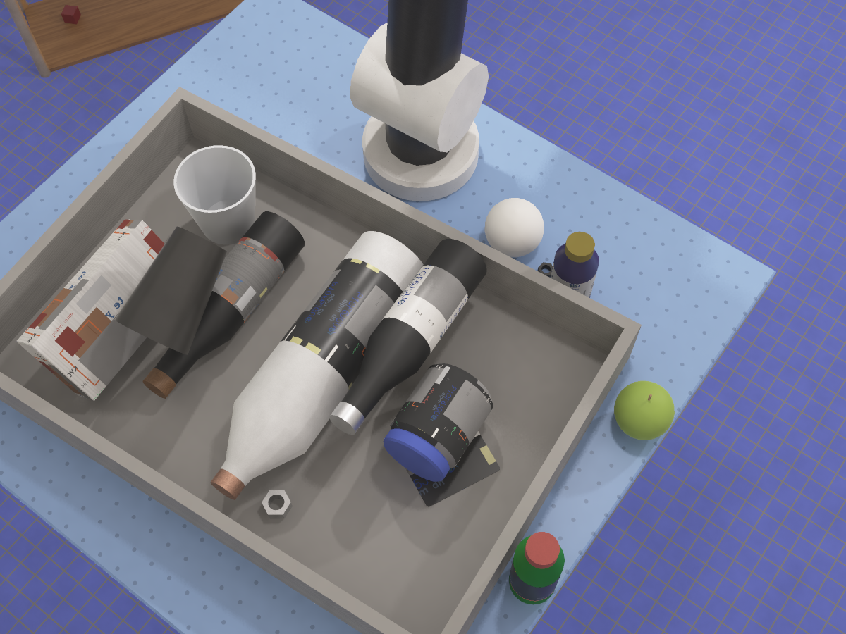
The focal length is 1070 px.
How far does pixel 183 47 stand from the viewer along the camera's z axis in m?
2.198

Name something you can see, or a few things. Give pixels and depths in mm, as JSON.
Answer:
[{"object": "nut", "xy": [547, 267], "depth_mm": 1212}, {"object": "ball", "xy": [514, 227], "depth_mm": 1169}]

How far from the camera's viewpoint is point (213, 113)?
1.231 metres

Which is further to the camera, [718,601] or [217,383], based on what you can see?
[718,601]

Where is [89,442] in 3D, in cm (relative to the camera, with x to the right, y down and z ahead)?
(-32.5, 12.2, 104.3)

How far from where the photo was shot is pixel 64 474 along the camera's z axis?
43.56 inches

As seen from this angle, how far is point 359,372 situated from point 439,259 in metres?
0.147

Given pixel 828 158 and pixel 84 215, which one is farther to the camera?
pixel 828 158

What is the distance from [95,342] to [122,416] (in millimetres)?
85

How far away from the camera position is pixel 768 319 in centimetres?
188.8

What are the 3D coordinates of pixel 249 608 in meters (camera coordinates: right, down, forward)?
(-0.169, 0.284, 1.040)

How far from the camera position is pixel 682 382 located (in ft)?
3.764

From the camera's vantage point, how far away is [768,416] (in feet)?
5.911

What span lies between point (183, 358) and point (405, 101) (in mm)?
358

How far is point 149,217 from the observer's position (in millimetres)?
1251

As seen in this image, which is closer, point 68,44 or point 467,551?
point 467,551

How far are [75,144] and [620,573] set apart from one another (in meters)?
1.300

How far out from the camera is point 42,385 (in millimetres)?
1151
